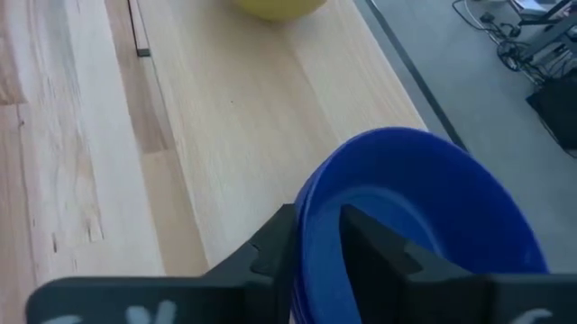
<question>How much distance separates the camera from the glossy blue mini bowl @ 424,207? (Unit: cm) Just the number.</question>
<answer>15</answer>
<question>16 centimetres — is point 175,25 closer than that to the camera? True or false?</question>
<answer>False.</answer>
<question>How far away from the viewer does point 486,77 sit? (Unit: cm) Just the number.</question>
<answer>214</answer>
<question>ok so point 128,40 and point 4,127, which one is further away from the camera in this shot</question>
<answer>point 128,40</answer>
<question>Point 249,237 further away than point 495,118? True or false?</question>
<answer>False.</answer>
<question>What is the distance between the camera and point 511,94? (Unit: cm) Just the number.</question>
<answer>214</answer>
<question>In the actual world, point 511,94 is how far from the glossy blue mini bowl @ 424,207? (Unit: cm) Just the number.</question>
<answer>259</answer>
